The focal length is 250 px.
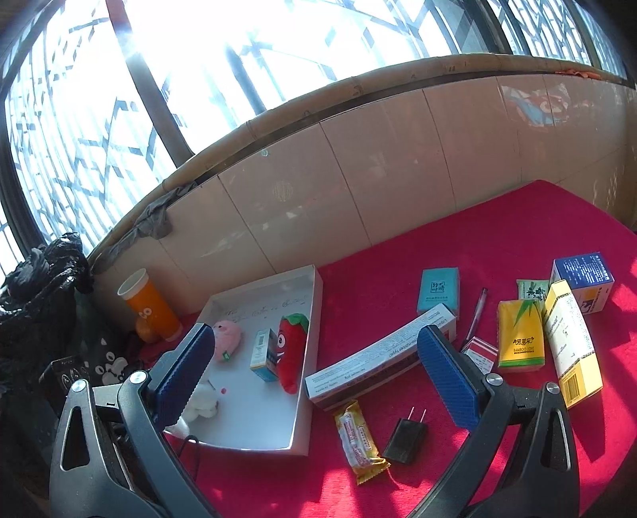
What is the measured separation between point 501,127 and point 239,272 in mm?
631

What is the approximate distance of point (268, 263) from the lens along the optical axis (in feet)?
1.58

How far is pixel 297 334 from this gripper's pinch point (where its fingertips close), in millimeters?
181

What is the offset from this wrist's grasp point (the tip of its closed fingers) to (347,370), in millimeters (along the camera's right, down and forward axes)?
(31, 73, 98)

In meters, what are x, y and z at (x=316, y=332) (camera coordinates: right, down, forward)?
(0.002, 0.100, 0.331)

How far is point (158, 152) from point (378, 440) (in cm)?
73.6

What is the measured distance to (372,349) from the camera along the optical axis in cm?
23.5

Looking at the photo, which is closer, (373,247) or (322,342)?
(322,342)

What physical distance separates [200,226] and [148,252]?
156 mm

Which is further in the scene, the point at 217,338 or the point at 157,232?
the point at 157,232

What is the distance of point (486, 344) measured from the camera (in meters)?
0.18

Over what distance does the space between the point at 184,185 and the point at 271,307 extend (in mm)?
297

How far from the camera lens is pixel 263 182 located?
40.2 centimetres

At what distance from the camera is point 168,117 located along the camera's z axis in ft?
1.39

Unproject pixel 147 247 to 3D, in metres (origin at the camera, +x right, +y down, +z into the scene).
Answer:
(-0.370, -0.029, 0.451)

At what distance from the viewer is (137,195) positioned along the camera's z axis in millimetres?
587

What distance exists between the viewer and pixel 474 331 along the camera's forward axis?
8.89 inches

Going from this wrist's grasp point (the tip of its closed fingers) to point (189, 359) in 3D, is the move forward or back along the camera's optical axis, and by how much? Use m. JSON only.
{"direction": "back", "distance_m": 0.048}

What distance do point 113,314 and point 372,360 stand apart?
0.75 metres

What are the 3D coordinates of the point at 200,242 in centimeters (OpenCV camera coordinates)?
(-23.0, -3.7, 45.2)

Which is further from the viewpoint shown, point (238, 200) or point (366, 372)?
point (238, 200)

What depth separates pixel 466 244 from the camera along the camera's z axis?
0.34 m

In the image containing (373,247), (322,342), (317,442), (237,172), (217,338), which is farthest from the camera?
(373,247)

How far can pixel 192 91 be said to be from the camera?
1.358 ft

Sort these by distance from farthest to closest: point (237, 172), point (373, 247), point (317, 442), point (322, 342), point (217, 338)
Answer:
point (373, 247), point (237, 172), point (217, 338), point (322, 342), point (317, 442)

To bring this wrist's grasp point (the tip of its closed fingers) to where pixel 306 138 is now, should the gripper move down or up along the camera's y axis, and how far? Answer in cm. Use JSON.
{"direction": "up", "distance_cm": 23.6}

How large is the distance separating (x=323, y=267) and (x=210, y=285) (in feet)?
0.82
